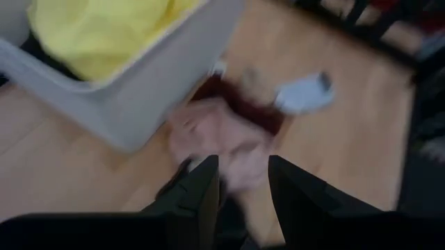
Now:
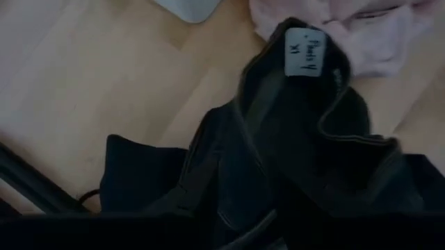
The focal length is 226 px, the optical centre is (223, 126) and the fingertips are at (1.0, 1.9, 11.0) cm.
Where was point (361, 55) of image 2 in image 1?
[240, 174]
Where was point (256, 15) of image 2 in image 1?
[174, 148]
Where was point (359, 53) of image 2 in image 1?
[238, 173]
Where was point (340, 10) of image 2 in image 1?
[225, 146]
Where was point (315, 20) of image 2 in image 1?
[207, 155]
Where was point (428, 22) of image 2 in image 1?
[271, 153]
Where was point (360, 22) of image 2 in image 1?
[238, 153]
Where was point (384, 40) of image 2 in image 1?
[252, 166]
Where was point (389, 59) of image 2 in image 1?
[259, 175]
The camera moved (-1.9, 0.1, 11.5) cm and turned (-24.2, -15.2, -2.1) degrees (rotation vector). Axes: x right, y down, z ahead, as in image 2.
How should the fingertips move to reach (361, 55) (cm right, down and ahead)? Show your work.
Match in image 1: (240, 174)
Lens distortion: small
Corrected for the turn = (240, 174) rotated by (24.2, 15.2, 2.1) degrees = (304, 78)
Disparity in x = 304 - 361 = -57 px
Pixels from centre = 304 - 223 = 81 px
Depth = (focal length * move right - pixels from centre * move ahead) / disparity = (226 * (-1.9) - 81 * 11.5) / (-57) = (-429.4 - 931.5) / (-57) = -1360.9 / (-57) = 23.9 cm
Right of the camera: about 14.8 cm
Down from the camera: about -7.7 cm
Offset = (right, down, depth) - fingertips = (14.8, -7.7, 23.9) - (1.0, 1.9, 11.0) = (13.8, -9.6, 12.9) cm
If I closed now, would that point be between the fingertips? no
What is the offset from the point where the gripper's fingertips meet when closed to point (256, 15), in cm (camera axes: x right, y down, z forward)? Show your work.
Match in image 1: (174, 148)
Lens distortion: small
Corrected for the turn = (174, 148) rotated by (24.2, 15.2, 2.1) degrees = (236, 49)
Disparity in y = 49 - 15 = 34 px
Pixels from centre = 49 - 126 = -77 px
Depth = (focal length * move down - pixels from centre * move ahead) / disparity = (226 * 0.1 - (-77) * 11.5) / 34 = (22.6 - (-885.5)) / 34 = 908.1 / 34 = 26.7 cm
Right of the camera: about 3.8 cm
Down from the camera: about -13.3 cm
Offset = (right, down, depth) - fingertips = (3.8, -13.3, 26.7) - (1.0, 1.9, 11.0) = (2.8, -15.2, 15.7) cm
If I closed now, would that point be between the fingertips? no
